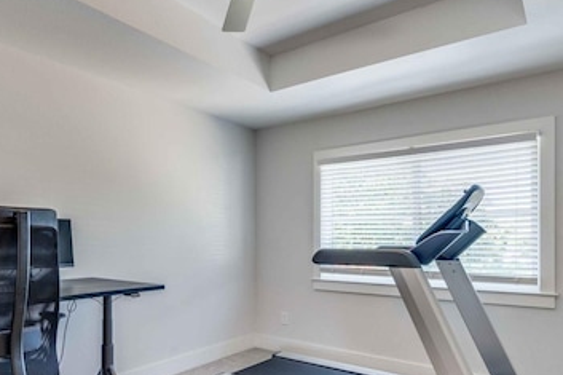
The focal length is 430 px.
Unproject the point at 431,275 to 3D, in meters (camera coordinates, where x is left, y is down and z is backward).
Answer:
(-1.20, 0.72, -3.40)

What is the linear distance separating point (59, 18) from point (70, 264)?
1395 mm

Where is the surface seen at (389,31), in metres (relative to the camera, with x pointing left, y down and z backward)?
(-0.67, -0.95, -2.83)

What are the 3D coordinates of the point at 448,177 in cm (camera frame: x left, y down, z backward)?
(-129, -5, -338)

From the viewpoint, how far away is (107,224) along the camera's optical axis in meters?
3.06

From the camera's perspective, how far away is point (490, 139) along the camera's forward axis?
3.20 meters

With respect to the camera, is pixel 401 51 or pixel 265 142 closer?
pixel 401 51

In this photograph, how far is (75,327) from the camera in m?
2.80

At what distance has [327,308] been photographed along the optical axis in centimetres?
383

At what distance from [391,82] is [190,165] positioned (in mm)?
1760

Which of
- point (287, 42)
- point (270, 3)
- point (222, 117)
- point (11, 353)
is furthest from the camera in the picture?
point (222, 117)

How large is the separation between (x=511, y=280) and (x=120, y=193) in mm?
2902

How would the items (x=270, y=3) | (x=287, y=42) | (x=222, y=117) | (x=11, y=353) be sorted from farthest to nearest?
(x=222, y=117), (x=287, y=42), (x=270, y=3), (x=11, y=353)

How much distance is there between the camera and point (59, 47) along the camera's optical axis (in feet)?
8.56

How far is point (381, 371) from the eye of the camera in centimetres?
331

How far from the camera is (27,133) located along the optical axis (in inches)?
106

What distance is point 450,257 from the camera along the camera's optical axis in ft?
8.09

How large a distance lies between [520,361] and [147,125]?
3240 millimetres

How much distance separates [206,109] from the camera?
3813mm

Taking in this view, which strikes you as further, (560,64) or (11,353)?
(560,64)

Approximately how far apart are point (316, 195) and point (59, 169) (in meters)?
2.18

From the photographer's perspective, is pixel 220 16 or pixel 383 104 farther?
pixel 383 104

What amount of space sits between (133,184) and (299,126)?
1.72 m
